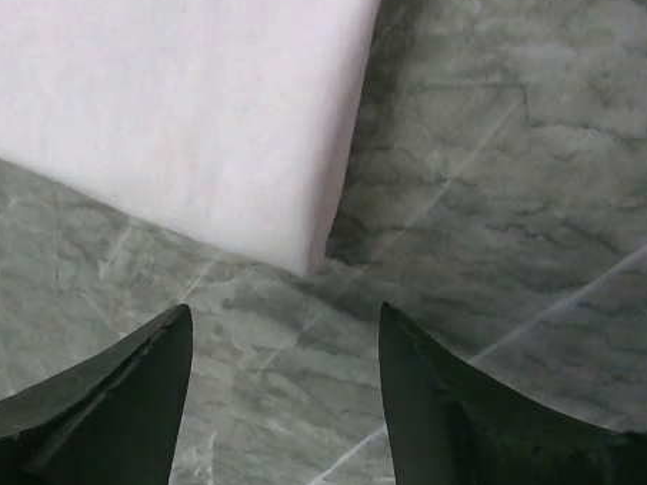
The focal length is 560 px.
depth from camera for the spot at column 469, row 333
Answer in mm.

151 mm, roughly.

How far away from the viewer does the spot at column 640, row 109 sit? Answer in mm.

114 mm, roughly.

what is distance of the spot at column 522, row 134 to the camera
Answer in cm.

12.5 cm.

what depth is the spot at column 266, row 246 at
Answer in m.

About 0.133 m from the camera.

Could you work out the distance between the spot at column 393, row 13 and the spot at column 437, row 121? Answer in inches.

Looks like 1.0 in.

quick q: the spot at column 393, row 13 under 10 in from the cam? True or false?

true

